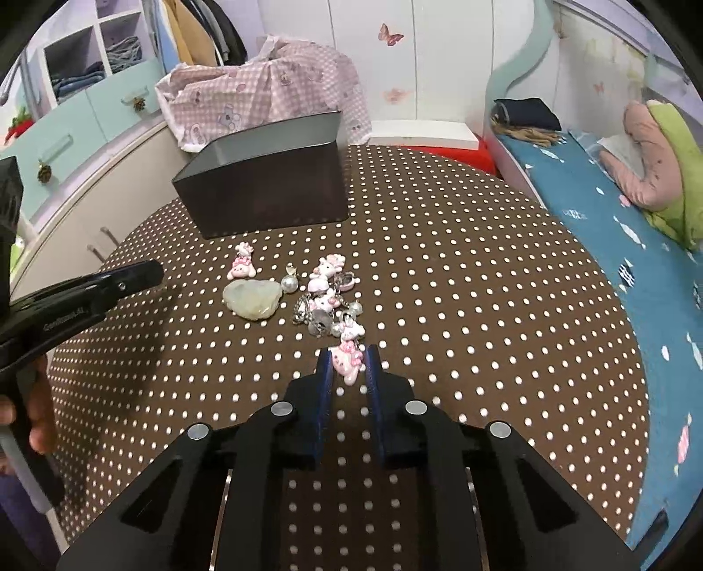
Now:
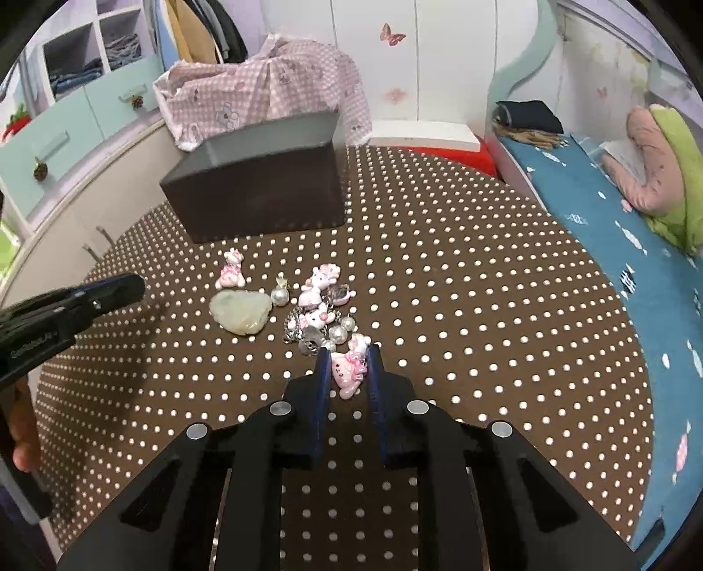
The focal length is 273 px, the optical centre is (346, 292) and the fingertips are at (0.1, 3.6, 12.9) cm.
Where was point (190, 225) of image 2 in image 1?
[199, 221]
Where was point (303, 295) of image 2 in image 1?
[311, 282]
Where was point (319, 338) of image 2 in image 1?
[328, 320]
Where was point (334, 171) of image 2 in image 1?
[338, 170]
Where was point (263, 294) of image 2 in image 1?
[274, 282]
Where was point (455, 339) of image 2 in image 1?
[457, 336]
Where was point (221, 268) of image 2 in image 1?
[232, 260]
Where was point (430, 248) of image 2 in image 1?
[429, 240]
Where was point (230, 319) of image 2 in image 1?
[243, 306]
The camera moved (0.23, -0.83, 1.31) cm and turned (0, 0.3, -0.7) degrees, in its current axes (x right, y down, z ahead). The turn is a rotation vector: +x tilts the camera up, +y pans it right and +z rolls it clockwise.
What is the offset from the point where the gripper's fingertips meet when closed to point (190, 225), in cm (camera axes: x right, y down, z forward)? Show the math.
Match in image 1: (199, 221)
Lens distortion: too large to triangulate
Estimated depth ≈ 20.2 cm
Right of the camera ≈ -13.5 cm
Down from the camera ≈ -5.8 cm
Offset = (right, down, depth) − fingertips = (-13.5, -5.8, 20.2) − (0.1, 3.6, 12.9) = (-13.6, -9.4, 7.3) cm
Would closing now pinch that exact spot? no
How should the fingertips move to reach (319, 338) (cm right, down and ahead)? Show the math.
Match in image 1: (328, 320)
Lens distortion: small
Corrected for the turn = (328, 320) rotated by (0, -0.3, 0.7) degrees = (326, 320)
Disparity in y = 320 − 338 = -18 px
Pixels from centre = 320 − 292 = 28 px
Depth = (focal length × move down − pixels from centre × move ahead) / disparity = (273 × (-0.83) − 28 × 1.31) / (-18) = (-226.59 − 36.68) / (-18) = -263.27 / (-18) = 14.6 cm
Right of the camera = (x − centre x) × depth / focal length = (319 − 346) × 14.6 / 273 = -1.4 cm
Down from the camera = (y − centre y) × depth / focal length = (338 − 292) × 14.6 / 273 = 2.5 cm
Offset = (right, down, depth) − fingertips = (-1.4, 2.5, 14.6) − (0.1, 3.6, 12.9) = (-1.5, -1.1, 1.7) cm
Would closing now pinch that exact spot? no
